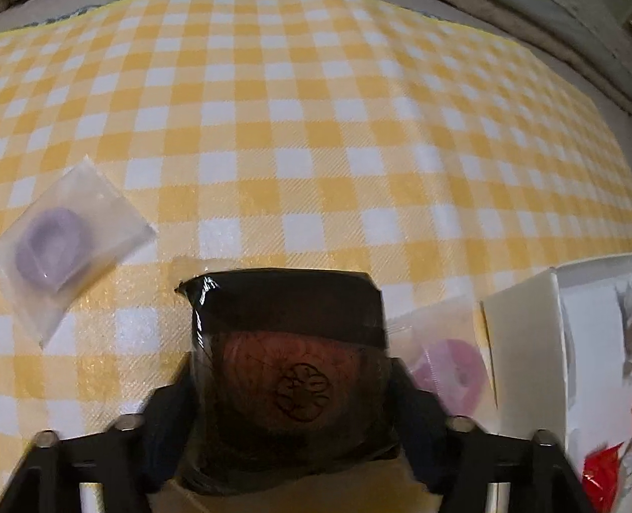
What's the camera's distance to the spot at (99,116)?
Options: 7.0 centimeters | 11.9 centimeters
11.9 centimeters
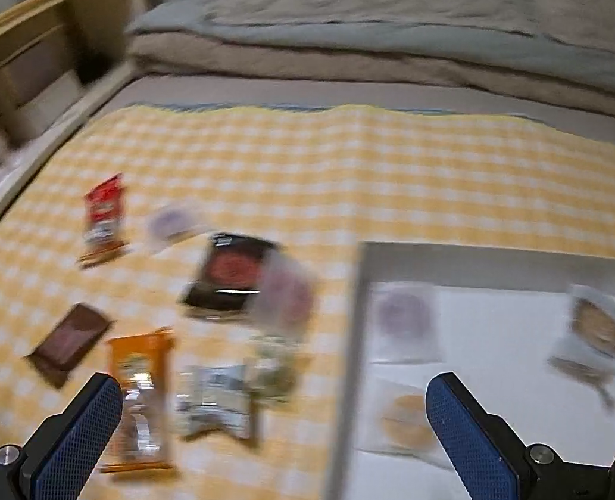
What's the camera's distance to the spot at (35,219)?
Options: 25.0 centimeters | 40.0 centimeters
40.0 centimeters
